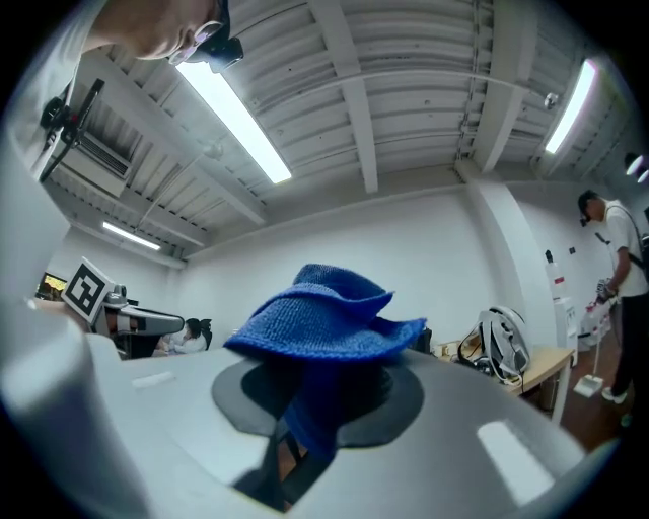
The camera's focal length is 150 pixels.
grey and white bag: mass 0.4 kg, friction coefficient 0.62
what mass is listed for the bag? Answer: the bag's mass is listed as 0.4 kg.
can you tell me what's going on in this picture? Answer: it's a fisheye view of a white-walled room with exposed beams and long lights overhead. a blue knitted item, like a floppy hat, is in the middle, with dark gripper parts below it. someone leans in at the top left, and a person in a cap stands on the right near a grey and white bag.
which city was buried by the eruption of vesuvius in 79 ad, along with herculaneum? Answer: pompeii
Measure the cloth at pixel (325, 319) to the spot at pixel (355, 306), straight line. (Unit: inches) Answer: 0.8 in
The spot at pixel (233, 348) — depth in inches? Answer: 2.7 in
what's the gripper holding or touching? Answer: it looks to be touching a blue knitted item that looks like a floppy hat.
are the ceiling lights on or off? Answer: they're on
